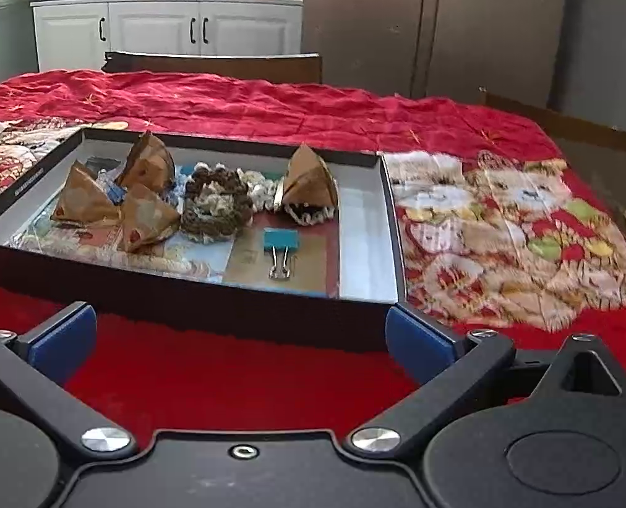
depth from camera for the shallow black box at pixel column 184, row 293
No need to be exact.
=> 271 mm
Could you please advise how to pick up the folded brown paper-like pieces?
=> Grip them gently to avoid crushing them.
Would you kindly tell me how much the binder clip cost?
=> Sorry, the photo can't show its price.
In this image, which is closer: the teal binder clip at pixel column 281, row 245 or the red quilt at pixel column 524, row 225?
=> the teal binder clip
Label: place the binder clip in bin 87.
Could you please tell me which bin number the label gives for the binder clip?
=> Bin 87.
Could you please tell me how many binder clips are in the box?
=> Just one.
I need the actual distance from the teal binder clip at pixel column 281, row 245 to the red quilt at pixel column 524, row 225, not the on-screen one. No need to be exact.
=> 252 mm
